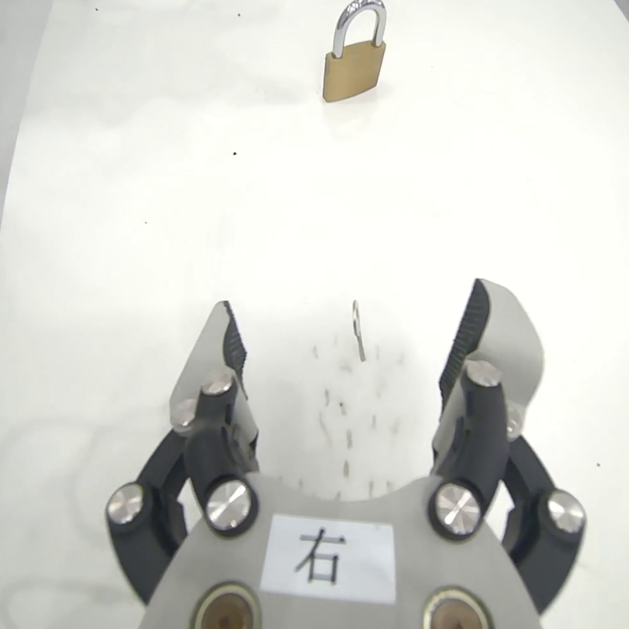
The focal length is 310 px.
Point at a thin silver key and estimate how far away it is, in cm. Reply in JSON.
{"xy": [358, 336], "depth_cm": 17.3}
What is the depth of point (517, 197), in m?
0.216
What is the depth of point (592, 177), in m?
0.231
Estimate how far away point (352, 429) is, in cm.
15.8
